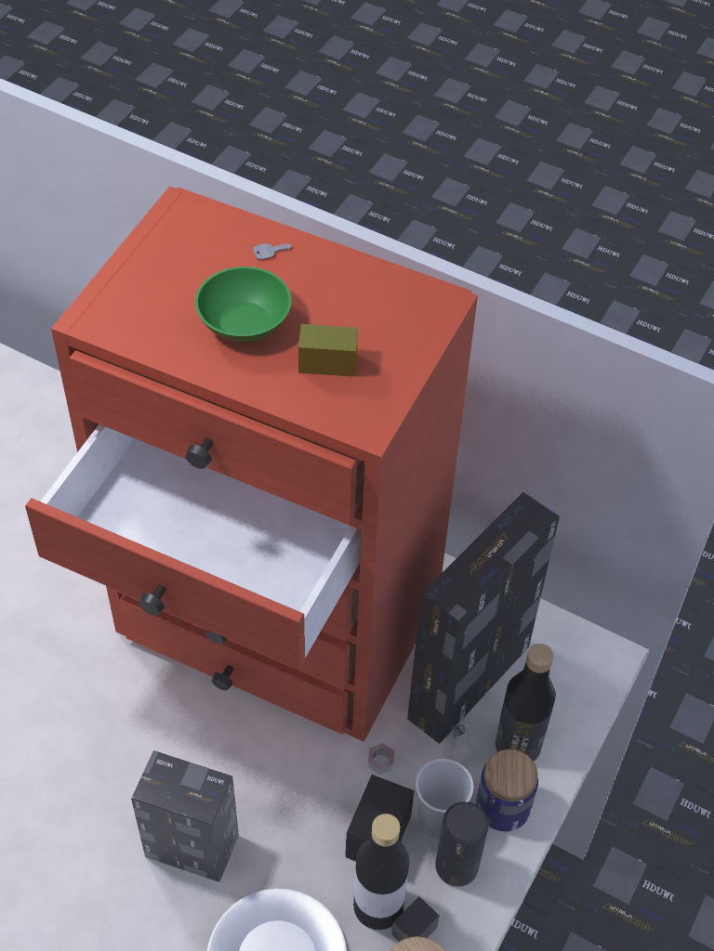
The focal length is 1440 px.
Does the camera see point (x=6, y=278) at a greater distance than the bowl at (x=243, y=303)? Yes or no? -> Yes.
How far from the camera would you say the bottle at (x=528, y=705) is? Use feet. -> Around 5.7 feet.
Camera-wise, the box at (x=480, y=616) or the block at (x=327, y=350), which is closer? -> The block.
